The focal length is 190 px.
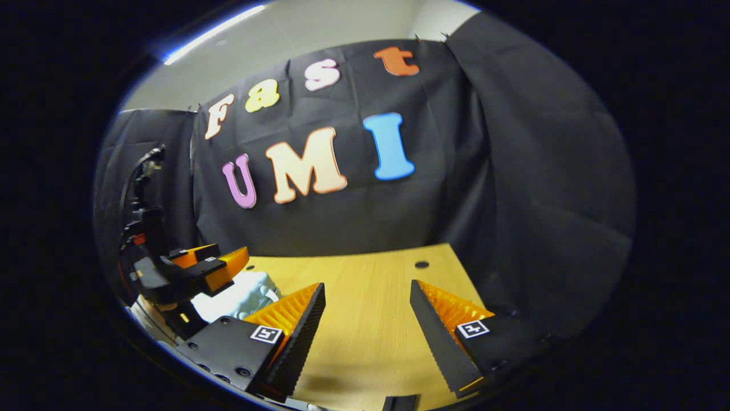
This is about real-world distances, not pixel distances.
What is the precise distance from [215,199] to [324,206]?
0.809 meters

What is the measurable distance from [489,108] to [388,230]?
85.5 centimetres

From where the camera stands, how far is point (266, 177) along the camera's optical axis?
854mm

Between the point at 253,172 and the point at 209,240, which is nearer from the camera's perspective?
the point at 253,172

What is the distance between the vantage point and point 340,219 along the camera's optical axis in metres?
0.850

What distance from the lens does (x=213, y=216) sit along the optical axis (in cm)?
94.9

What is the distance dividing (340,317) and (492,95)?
1.177 meters

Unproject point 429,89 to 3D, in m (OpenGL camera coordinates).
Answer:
(0.322, 0.680, -0.688)

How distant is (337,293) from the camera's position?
1.859 feet

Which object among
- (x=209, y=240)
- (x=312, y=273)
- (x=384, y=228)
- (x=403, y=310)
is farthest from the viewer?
(x=209, y=240)

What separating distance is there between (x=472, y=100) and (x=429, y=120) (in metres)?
0.308

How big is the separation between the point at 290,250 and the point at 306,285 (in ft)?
1.132

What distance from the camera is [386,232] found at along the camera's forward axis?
0.834 meters

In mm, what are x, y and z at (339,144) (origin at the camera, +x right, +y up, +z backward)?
(-117, 342, -793)

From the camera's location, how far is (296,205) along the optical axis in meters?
0.864

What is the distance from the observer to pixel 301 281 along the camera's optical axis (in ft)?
2.190

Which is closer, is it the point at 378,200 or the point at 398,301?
the point at 398,301

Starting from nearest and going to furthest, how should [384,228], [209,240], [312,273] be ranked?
1. [312,273]
2. [384,228]
3. [209,240]

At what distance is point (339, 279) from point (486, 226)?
0.736 meters

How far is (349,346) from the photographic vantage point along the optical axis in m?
0.331

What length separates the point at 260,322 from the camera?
0.075 m

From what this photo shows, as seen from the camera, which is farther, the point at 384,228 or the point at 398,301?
the point at 384,228

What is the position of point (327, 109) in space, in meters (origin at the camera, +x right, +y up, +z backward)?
(-0.190, 0.570, -0.775)
